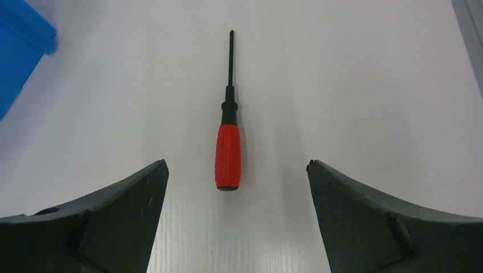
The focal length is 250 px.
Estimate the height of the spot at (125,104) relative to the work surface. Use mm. approximately 0 millimeters
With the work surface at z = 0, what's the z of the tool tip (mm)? approximately 75 millimeters
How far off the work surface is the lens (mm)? approximately 224 millimeters
